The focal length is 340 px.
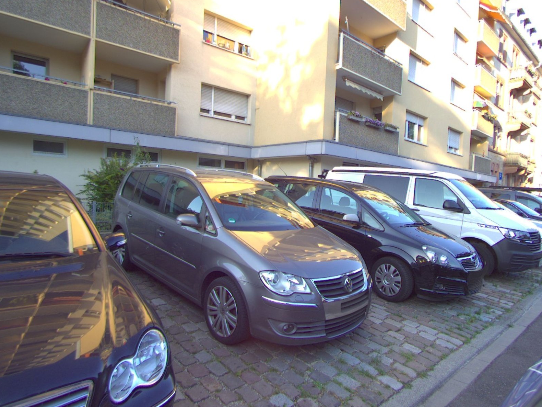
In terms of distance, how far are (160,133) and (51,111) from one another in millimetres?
3230

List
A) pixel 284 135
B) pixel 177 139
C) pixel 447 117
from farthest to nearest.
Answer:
pixel 447 117
pixel 284 135
pixel 177 139

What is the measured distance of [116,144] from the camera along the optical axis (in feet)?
38.4

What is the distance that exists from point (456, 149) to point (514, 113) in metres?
12.6

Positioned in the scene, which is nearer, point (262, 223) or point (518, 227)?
point (262, 223)

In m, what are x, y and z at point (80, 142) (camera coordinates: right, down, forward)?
(-6.20, -1.91, 10.99)

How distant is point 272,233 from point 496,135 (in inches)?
1158

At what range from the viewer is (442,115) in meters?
18.9

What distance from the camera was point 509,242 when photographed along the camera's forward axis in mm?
6037

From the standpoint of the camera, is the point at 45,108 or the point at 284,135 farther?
the point at 284,135

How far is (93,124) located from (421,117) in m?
15.3

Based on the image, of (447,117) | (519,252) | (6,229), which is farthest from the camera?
(447,117)

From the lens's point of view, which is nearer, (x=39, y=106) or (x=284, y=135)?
(x=39, y=106)

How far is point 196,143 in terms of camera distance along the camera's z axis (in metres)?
12.7

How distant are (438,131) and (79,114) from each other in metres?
17.1

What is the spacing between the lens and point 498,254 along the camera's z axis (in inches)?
254

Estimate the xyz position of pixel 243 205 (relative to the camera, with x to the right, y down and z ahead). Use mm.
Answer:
(-427, 35, 5149)

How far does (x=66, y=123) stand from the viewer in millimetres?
10040

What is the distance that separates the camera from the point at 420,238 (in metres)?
4.74

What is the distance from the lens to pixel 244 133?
14.8 m

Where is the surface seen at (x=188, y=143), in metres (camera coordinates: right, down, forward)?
(-3.03, -2.11, 12.47)

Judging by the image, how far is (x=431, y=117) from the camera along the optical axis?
18.0 m

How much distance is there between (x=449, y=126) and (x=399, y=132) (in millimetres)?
6493
